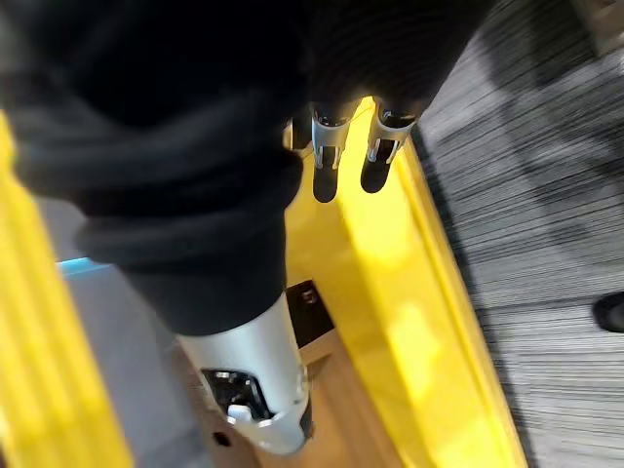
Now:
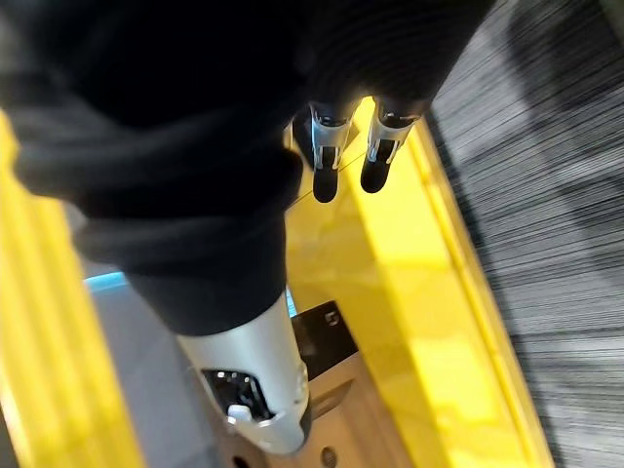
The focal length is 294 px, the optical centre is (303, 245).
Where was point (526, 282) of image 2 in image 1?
[490, 258]
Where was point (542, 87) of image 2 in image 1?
[511, 67]
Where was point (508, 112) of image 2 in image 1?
[477, 93]
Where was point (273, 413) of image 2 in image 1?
on the gripper
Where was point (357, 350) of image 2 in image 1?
[333, 327]
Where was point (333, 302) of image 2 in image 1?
[310, 282]
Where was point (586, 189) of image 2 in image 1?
[548, 167]
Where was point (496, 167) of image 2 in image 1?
[465, 147]
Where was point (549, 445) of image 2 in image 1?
[511, 409]
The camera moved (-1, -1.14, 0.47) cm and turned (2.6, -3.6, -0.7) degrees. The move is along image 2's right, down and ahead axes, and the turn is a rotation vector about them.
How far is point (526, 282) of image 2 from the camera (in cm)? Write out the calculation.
Same point in image 1: (490, 258)
Lens distortion: small
Corrected for the turn = (490, 258) rotated by (-2.6, 3.6, 0.7) degrees = (517, 275)
Disparity in x = 517 − 526 = -9 px, too small to triangulate
Depth ≈ 48.2 cm
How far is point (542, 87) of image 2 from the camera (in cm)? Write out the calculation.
Same point in image 1: (511, 67)
Lens distortion: small
Corrected for the turn = (511, 67) rotated by (-2.6, 3.6, 0.7) degrees = (536, 80)
Disparity in y = 80 − 87 = -7 px, too small to triangulate
Depth ≈ 42.6 cm
